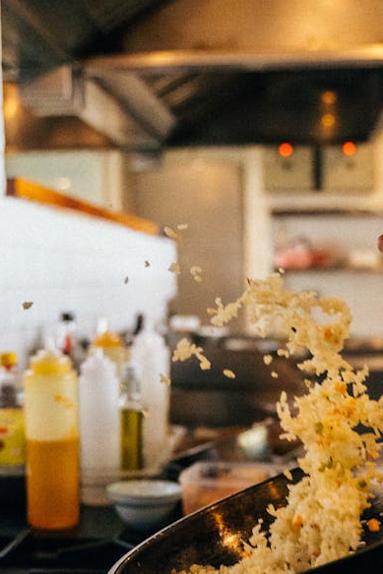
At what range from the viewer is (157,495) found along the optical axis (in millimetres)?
1525

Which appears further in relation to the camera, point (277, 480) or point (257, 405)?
point (257, 405)

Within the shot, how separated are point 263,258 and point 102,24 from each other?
4.36m

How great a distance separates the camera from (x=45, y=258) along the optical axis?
9.75 feet

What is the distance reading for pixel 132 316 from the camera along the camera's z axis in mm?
4443

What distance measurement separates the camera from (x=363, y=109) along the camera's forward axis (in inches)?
201

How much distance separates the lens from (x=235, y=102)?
18.1 feet

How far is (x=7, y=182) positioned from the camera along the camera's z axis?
2627 millimetres

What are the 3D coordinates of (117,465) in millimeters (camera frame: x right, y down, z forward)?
(-149, 359, 1866)

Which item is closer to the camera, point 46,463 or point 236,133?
point 46,463

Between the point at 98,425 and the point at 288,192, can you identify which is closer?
the point at 98,425

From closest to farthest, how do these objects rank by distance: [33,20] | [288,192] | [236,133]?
[33,20]
[236,133]
[288,192]

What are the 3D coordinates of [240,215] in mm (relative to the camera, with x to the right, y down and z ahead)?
(345, -493, 6662)

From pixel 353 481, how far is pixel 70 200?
2309mm

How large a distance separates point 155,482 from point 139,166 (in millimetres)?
4623

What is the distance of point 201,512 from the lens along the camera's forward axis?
99 cm

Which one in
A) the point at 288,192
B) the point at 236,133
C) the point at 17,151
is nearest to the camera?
the point at 17,151

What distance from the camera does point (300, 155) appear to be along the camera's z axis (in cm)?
721

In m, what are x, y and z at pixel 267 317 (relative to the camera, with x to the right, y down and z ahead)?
(0.09, 0.04, 1.11)

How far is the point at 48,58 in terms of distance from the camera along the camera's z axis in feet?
11.0

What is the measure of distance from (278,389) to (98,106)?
4.71 feet

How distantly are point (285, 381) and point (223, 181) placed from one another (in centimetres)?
353

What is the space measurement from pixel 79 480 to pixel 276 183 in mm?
5614
